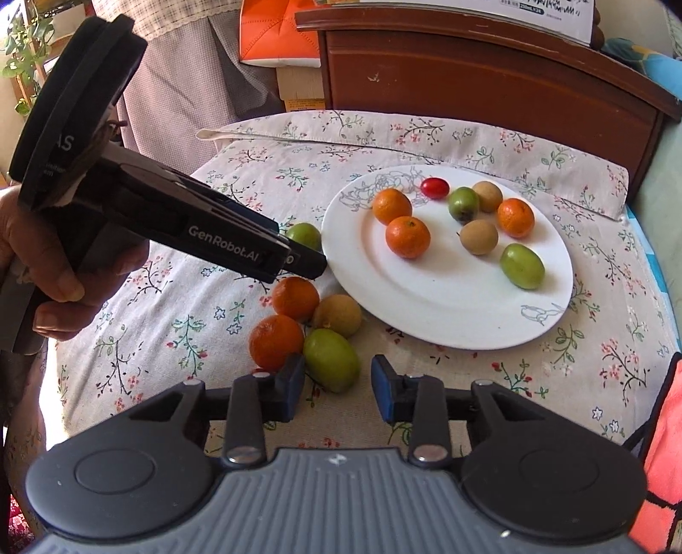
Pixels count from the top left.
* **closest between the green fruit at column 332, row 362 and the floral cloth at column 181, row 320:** The green fruit.
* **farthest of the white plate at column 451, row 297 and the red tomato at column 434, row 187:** The red tomato.
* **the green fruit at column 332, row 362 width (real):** 4 cm.
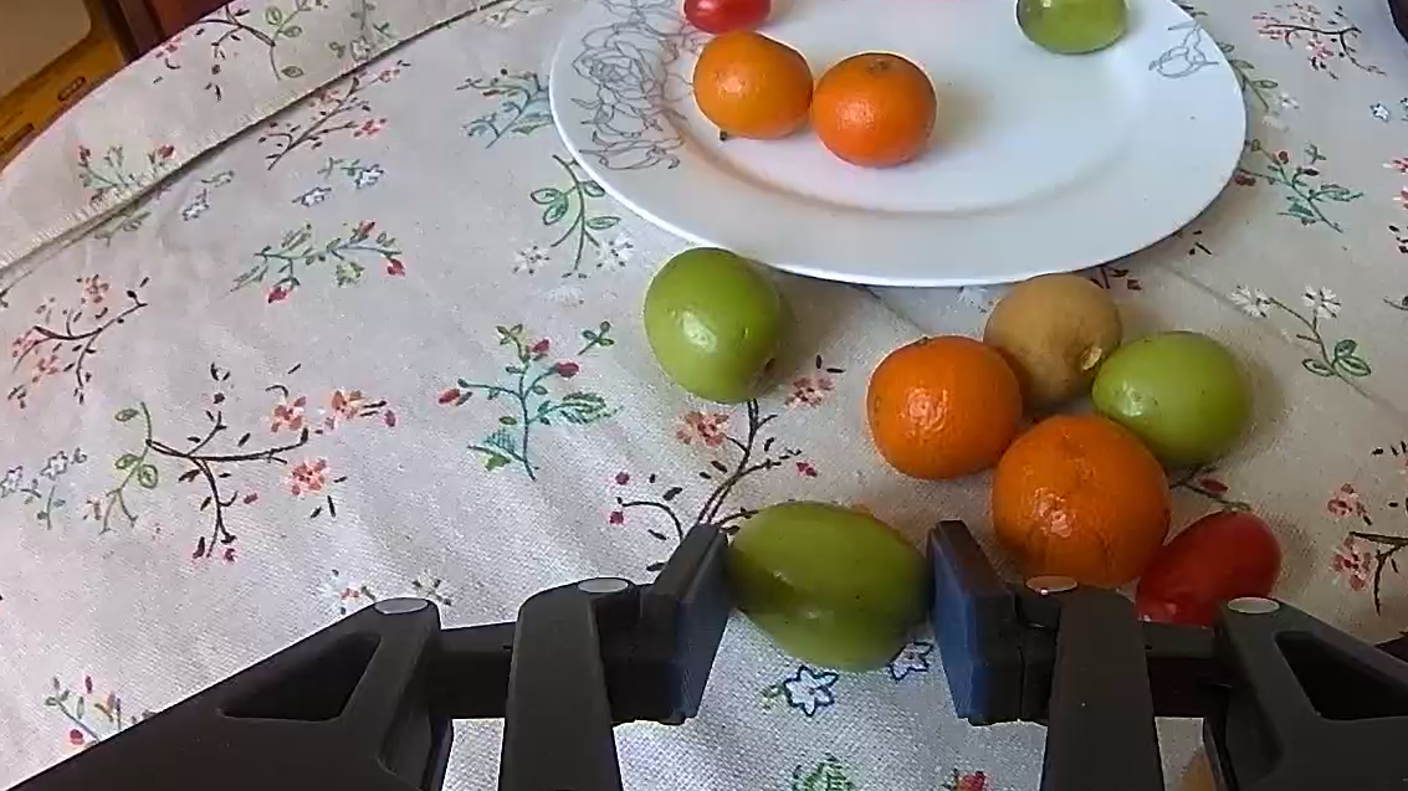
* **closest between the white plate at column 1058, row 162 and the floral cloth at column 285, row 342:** The floral cloth.
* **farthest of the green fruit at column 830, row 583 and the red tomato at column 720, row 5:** The red tomato.
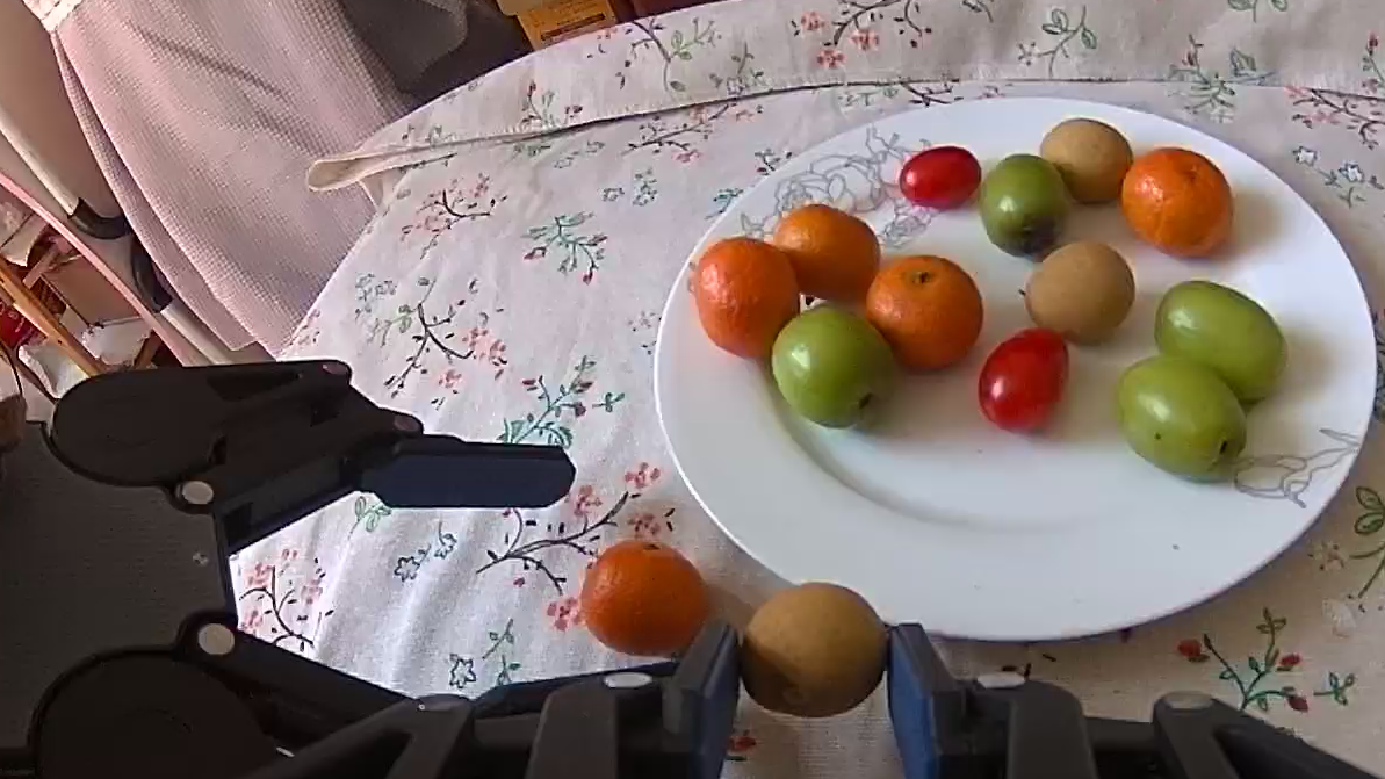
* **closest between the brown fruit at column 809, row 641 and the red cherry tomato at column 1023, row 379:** The brown fruit.
